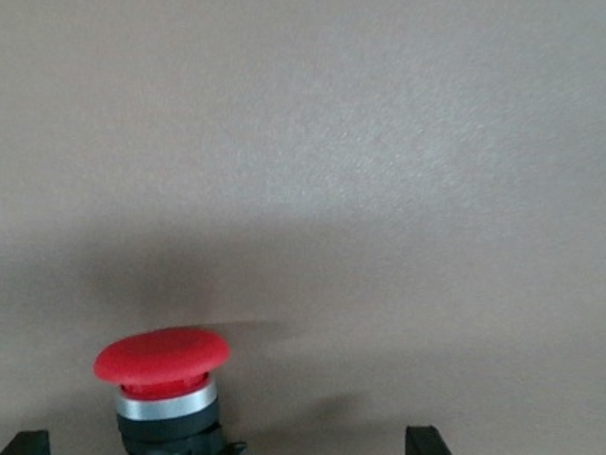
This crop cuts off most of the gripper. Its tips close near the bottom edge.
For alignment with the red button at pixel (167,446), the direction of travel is left.
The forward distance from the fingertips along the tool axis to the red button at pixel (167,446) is 0.9 centimetres.
